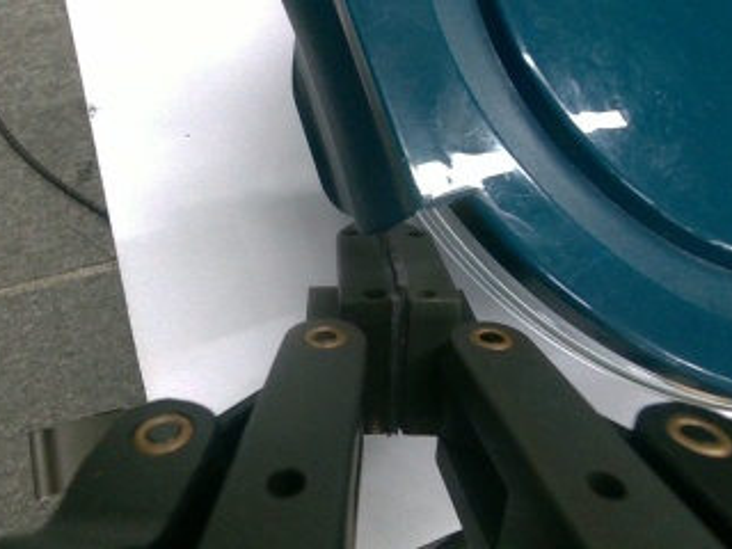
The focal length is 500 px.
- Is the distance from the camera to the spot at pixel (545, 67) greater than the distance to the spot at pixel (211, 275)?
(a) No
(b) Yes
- a
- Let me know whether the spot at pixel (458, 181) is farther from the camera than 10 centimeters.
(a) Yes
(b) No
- b
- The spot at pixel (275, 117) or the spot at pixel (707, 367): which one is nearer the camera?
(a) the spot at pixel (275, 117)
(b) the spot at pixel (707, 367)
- b
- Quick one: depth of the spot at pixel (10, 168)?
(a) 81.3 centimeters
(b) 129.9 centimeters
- a
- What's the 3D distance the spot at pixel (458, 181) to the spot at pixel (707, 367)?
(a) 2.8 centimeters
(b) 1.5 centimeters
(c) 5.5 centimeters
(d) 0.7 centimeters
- c
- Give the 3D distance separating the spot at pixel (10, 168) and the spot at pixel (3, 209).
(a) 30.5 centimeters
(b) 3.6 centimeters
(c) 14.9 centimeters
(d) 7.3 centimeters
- d
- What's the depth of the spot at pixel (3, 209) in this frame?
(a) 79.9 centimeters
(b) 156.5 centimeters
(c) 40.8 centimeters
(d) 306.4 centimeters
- a
